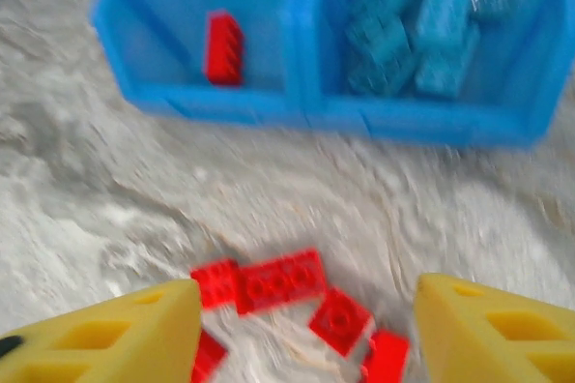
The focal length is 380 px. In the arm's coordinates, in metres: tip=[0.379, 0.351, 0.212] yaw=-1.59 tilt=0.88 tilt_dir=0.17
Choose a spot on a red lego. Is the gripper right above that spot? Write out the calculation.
Red lego: at (341, 320)
Going straight down, the gripper lands at: (364, 308)
Gap right in the image ≈ -0.016 m
Gap up in the image ≈ -0.007 m
Image right, in the arm's axes = (cos(yaw), sin(yaw)) = (cos(-1.59), sin(-1.59)) = (-0.019, -1.000)
Image up, in the arm's axes = (-sin(yaw), cos(yaw)) = (1.000, -0.019)
Move = gap right × image right + gap up × image up = -0.016 × (-0.019, -1.000) + (-0.007) × (1.000, -0.019) = (-0.007, 0.016) m
New position = tip + move = (0.379, 0.351) + (-0.007, 0.016) = (0.372, 0.367) m
Distance to move = √((-0.007)² + 0.016²) = 0.017 m
Lined up (within 0.02 m)? 0.017 < 0.02, so yes
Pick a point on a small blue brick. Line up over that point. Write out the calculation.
Small blue brick: at (442, 20)
Going straight down, the gripper lands at: (364, 308)
Gap right in the image ≈ 0.075 m
Gap up in the image ≈ 0.194 m
Image right, in the arm's axes = (cos(yaw), sin(yaw)) = (cos(-1.59), sin(-1.59)) = (-0.019, -1.000)
Image up, in the arm's axes = (-sin(yaw), cos(yaw)) = (1.000, -0.019)
Move = gap right × image right + gap up × image up = 0.075 × (-0.019, -1.000) + 0.194 × (1.000, -0.019) = (0.193, -0.079) m
New position = tip + move = (0.379, 0.351) + (0.193, -0.079) = (0.572, 0.272) m
Distance to move = √(0.193² + (-0.079)²) = 0.209 m
Already lined up (within 0.02 m)? 0.209 ≥ 0.02, so no
